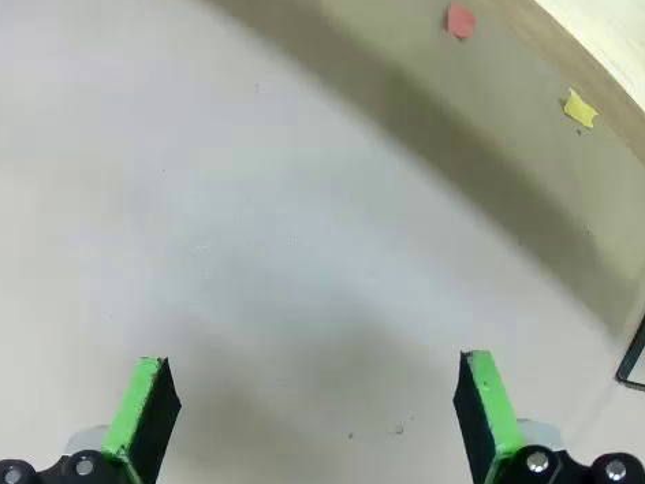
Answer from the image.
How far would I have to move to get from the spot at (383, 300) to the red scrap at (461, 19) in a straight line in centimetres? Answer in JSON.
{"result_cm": 17.0}
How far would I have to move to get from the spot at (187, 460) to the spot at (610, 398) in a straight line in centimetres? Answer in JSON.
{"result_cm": 25.4}
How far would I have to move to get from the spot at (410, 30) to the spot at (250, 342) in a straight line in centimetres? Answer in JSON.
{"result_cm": 19.1}
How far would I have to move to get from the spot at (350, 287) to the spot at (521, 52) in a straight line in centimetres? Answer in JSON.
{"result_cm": 17.6}
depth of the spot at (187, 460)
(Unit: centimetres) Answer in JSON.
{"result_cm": 22.9}
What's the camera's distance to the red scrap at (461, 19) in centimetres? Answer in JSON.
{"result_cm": 26.5}
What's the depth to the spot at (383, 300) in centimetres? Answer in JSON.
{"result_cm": 24.8}
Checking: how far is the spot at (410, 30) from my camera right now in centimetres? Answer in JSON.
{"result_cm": 26.0}
